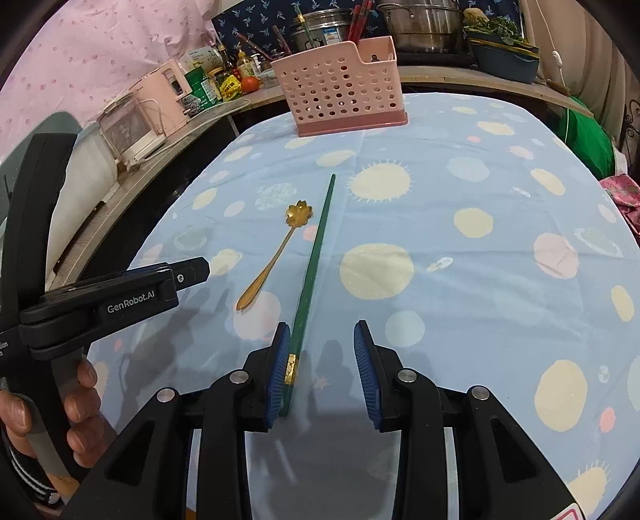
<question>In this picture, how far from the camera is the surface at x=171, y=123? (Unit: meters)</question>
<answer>0.576 meters</answer>
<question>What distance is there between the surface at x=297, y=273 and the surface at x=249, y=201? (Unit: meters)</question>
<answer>0.143 meters</answer>
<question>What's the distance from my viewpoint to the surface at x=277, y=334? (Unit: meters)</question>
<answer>0.106 meters</answer>
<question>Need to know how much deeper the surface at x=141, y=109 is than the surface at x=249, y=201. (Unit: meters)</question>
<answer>0.187 meters</answer>
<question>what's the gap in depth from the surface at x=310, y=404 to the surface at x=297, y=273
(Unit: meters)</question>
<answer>0.064 meters</answer>
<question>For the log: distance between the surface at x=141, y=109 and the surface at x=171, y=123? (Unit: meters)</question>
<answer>0.120 meters</answer>
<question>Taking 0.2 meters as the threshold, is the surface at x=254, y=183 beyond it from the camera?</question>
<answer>Yes</answer>
